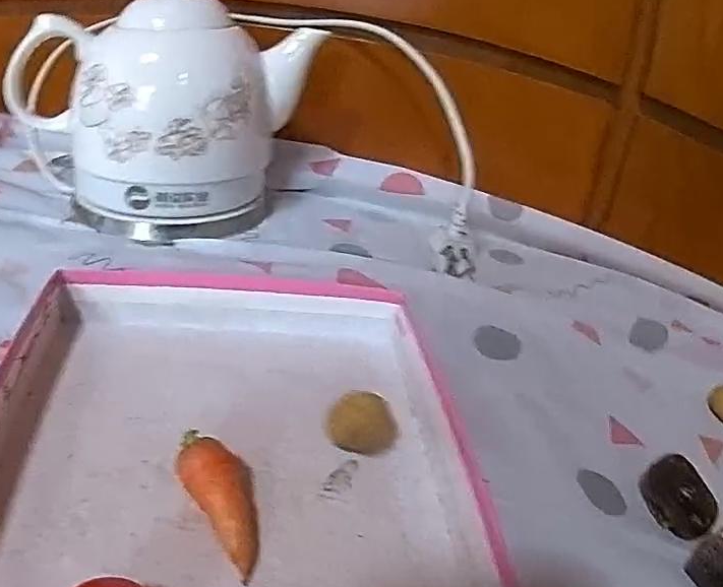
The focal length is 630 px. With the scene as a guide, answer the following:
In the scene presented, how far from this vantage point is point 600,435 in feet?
1.06

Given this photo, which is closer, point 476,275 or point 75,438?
point 75,438

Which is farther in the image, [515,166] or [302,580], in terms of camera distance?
[515,166]

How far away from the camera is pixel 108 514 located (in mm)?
204

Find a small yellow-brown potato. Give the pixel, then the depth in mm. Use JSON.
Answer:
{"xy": [360, 422], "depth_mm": 261}

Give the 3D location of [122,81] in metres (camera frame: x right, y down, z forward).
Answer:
(-0.147, -0.145, 0.374)

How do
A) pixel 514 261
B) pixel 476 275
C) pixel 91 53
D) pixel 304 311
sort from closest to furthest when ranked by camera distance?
pixel 304 311
pixel 91 53
pixel 476 275
pixel 514 261

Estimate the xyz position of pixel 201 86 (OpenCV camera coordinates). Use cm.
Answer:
(-9.7, -13.8, 38.6)

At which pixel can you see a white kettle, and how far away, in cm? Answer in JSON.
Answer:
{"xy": [170, 109], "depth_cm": 38.0}

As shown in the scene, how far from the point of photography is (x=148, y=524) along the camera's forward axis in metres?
0.20

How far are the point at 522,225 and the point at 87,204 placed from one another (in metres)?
0.35

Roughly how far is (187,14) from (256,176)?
13.0 cm

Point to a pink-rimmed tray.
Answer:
[449, 403]

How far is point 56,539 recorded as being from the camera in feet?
0.61

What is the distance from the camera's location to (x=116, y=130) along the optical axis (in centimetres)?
38.2

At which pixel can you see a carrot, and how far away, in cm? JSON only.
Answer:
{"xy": [221, 500], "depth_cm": 20.6}

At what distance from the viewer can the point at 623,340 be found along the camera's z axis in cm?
42.2

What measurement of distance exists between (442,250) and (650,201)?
0.773 ft

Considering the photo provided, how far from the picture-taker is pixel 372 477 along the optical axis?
0.25 meters

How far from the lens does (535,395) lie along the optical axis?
338 mm

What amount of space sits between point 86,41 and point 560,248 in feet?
1.35
